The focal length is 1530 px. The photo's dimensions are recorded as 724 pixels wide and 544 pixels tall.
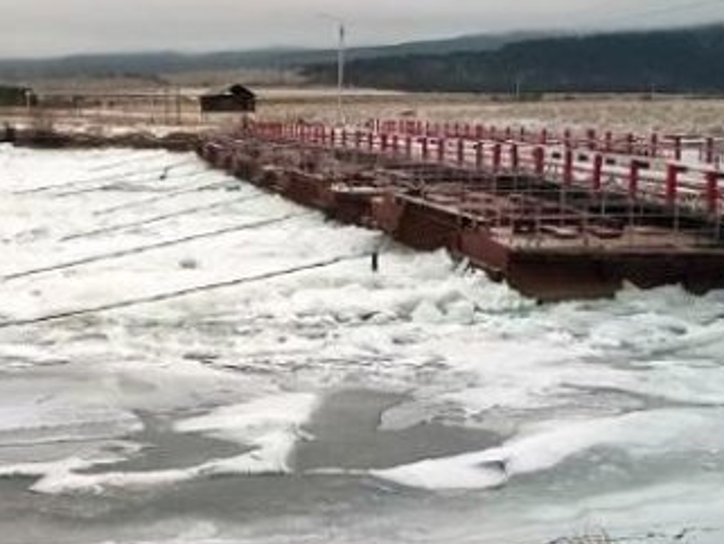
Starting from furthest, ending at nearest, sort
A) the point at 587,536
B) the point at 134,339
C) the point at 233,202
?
the point at 233,202, the point at 134,339, the point at 587,536

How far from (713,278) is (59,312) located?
319 inches

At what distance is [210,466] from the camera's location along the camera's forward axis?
11.3m

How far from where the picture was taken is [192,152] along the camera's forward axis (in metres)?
60.9

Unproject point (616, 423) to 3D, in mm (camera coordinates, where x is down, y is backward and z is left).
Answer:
(1253, -12921, -2087)

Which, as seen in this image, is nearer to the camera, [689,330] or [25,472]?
[25,472]

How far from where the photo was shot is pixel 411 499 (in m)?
10.5

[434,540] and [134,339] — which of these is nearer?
[434,540]

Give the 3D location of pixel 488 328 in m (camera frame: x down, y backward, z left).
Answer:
(0.65, -17.68, -1.42)

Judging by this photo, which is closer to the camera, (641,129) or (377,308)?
(377,308)

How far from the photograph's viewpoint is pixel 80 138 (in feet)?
230

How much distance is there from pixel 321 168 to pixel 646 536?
1067 inches

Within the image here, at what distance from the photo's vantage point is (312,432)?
41.4 feet

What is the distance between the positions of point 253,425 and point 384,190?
49.2 ft

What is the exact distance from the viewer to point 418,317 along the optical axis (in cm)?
1839

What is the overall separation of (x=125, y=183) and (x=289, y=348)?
96.2 feet

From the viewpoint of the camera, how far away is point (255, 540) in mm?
9358

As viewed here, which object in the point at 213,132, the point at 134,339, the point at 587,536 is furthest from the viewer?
the point at 213,132

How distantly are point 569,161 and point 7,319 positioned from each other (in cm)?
1141

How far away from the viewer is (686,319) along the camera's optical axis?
18194 millimetres

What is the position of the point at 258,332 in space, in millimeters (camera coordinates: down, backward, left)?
(706, -17705, 1203)

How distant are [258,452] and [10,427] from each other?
92.8 inches

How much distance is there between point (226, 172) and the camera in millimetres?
46828
